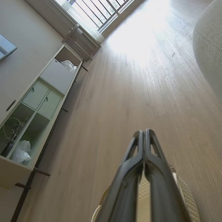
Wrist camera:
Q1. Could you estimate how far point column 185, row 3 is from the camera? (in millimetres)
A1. Point column 185, row 3 sits about 1304 mm away.

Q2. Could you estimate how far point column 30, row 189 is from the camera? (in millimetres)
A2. Point column 30, row 189 sits about 1507 mm away.

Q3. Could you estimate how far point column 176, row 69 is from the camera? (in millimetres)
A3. Point column 176, row 69 sits about 871 mm away.

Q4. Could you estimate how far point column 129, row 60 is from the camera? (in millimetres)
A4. Point column 129, row 60 sits about 1522 mm away.

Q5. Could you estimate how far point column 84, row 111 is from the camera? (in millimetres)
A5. Point column 84, row 111 sits about 1624 mm away.

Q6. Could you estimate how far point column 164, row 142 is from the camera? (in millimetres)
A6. Point column 164, row 142 sits about 655 mm away.

